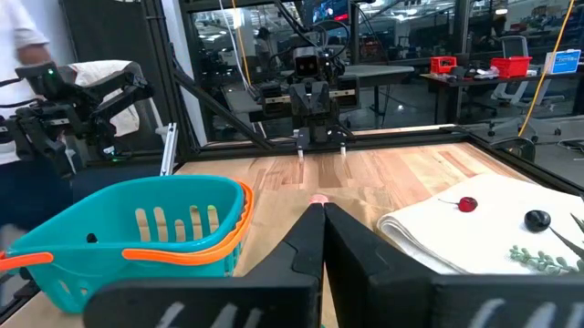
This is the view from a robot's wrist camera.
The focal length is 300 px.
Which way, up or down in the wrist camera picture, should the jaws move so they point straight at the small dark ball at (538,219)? Down.
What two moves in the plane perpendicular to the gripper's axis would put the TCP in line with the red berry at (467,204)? Right: 0.225m and down: 0.139m.
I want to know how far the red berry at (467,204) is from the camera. 0.407m.
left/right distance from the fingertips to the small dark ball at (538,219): Right: 0.277m.
